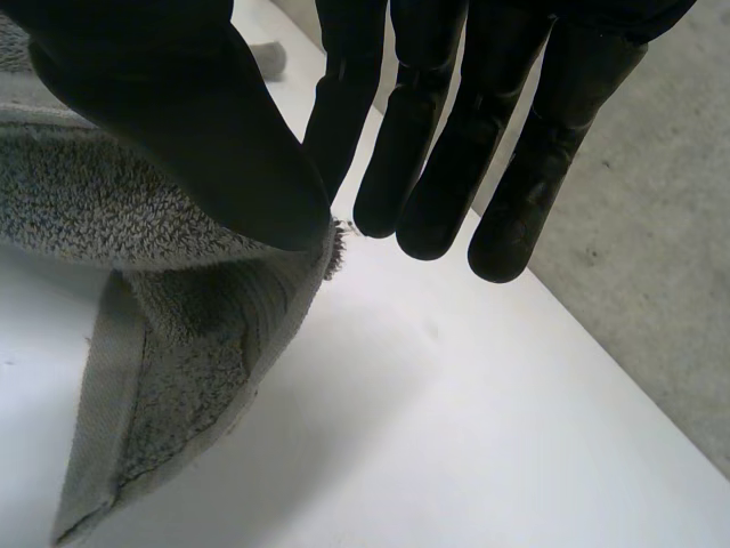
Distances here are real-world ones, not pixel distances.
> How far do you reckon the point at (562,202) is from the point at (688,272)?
17.0 centimetres
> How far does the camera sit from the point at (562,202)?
61.2 centimetres
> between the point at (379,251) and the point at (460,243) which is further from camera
The point at (460,243)
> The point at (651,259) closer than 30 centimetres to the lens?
No
